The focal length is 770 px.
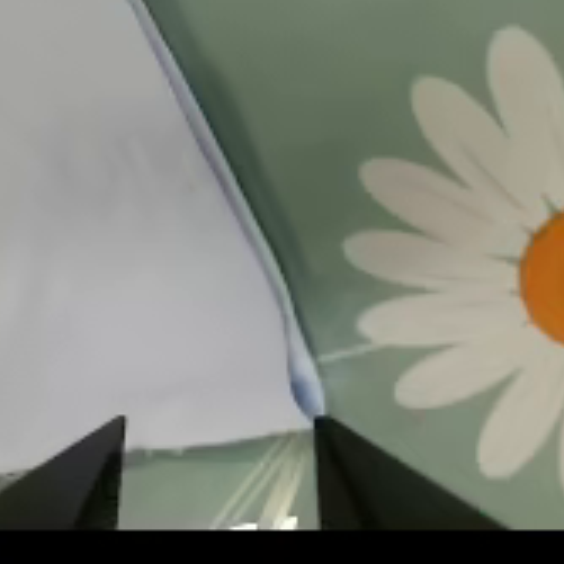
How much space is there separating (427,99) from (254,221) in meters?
0.057

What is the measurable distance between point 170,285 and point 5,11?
95 mm

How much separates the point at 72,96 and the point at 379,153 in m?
0.093

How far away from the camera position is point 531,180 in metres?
0.185

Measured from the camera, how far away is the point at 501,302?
0.198 metres

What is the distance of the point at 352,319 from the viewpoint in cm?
21.5

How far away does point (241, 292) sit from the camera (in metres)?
0.226

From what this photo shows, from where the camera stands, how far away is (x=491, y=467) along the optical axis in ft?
0.714

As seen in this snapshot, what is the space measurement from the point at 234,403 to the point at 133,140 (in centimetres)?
8.7

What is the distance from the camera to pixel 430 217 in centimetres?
19.7

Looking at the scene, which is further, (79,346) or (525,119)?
(79,346)

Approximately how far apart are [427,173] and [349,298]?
1.60 inches

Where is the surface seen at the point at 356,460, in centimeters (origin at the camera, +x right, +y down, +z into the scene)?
(1.6, 3.8, 16.6)

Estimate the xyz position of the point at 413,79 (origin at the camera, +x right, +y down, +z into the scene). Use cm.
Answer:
(3.1, -4.8, 18.7)

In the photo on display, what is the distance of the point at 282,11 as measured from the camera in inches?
7.61

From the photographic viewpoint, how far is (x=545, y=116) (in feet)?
0.588

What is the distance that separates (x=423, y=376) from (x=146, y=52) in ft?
0.383

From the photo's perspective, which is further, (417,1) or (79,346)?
(79,346)

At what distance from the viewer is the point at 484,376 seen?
20.8 cm

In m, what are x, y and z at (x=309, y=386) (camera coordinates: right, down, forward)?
(0.008, 0.031, 0.230)
